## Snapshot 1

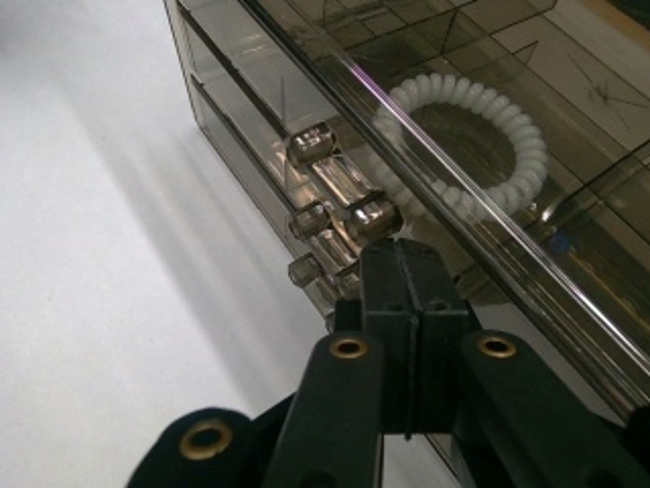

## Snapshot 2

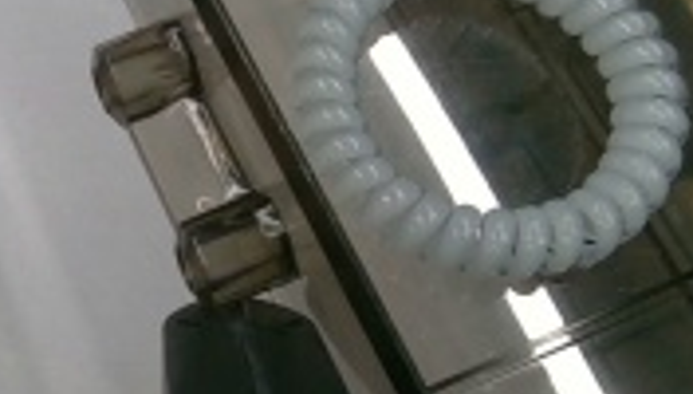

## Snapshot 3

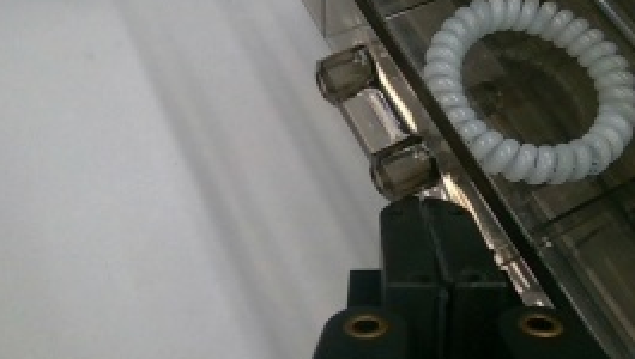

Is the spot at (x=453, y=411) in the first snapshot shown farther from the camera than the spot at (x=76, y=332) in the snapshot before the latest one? no
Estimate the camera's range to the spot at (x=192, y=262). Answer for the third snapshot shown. 19 centimetres
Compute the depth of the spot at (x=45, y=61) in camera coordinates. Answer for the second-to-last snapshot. 19 centimetres
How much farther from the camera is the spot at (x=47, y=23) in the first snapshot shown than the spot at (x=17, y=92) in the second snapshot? 7 centimetres
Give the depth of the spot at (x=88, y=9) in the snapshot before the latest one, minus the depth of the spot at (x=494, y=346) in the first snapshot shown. 13 centimetres
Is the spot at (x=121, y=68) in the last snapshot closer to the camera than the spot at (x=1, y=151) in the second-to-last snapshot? no
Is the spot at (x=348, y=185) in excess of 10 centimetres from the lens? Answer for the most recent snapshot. yes
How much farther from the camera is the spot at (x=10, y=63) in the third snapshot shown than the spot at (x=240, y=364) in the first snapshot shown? 5 centimetres
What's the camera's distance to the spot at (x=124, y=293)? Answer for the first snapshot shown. 18 centimetres
